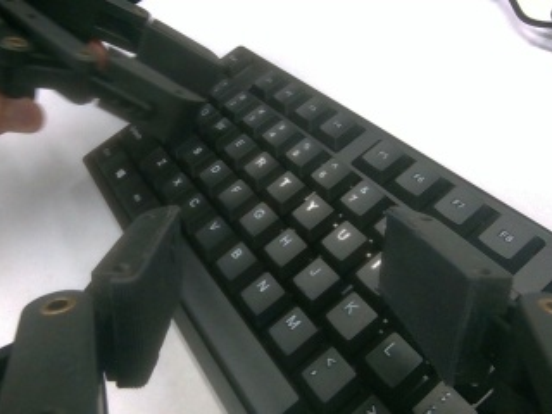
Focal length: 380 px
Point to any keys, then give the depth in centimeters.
column 263, row 221, 16.3 cm
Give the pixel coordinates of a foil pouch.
I can't find the foil pouch in this picture.
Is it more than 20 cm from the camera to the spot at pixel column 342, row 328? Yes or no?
No
